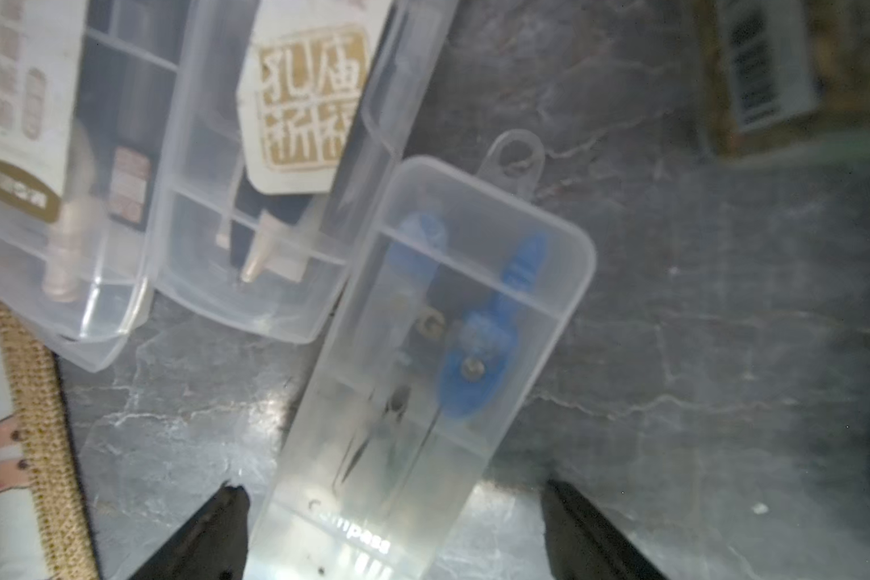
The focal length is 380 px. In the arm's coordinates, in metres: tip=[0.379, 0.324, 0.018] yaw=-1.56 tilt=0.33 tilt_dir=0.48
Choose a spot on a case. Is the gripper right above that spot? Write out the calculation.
Case: pixel (255, 255)
Where the gripper would land: (403, 483)
Gap right in the picture ≈ -0.032 m
Gap up in the picture ≈ 0.057 m
Picture right, in the arm's axes = (cos(yaw), sin(yaw)) = (cos(-1.56), sin(-1.56)) = (0.011, -1.000)
Picture up, in the arm's axes = (-sin(yaw), cos(yaw)) = (1.000, 0.011)
Move = gap right * picture right + gap up * picture up = -0.032 * (0.011, -1.000) + 0.057 * (1.000, 0.011) = (0.057, 0.033) m
Goal = tip + move = (0.379, 0.324) + (0.057, 0.033) = (0.436, 0.357) m
Distance to move = sqrt(0.057^2 + 0.033^2) = 0.066 m
Lined up (within 0.02 m)? 0.066 >= 0.02, so no
